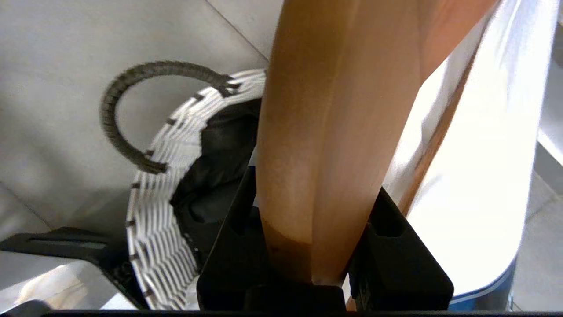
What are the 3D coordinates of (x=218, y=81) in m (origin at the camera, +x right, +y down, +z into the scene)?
(-0.062, -0.073, 0.272)

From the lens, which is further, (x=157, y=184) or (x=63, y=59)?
(x=63, y=59)

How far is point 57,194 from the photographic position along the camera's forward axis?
63.8 centimetres

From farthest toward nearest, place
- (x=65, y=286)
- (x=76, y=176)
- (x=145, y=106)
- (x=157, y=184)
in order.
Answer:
(x=76, y=176) → (x=145, y=106) → (x=65, y=286) → (x=157, y=184)

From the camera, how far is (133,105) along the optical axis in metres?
0.56

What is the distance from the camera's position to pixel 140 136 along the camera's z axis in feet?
1.87

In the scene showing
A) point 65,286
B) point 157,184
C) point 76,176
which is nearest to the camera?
point 157,184

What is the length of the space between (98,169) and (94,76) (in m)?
0.20

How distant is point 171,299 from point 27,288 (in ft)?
0.72

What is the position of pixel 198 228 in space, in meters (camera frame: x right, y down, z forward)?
(-0.107, 0.089, 0.359)

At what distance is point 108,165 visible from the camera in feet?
2.03

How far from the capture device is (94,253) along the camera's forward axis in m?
0.40

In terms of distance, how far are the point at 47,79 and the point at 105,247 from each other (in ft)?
1.37

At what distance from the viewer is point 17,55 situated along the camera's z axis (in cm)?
59.2

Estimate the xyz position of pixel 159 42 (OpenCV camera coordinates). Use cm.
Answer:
(-25.1, -23.2, 57.6)

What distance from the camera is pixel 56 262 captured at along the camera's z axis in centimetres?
38.7

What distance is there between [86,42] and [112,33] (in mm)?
62

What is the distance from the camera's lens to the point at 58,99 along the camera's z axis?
60.7cm

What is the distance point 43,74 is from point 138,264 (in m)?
0.53

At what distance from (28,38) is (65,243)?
44.7 centimetres

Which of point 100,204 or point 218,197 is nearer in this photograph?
point 218,197

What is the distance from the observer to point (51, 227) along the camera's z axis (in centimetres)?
64.8

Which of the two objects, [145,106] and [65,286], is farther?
[145,106]
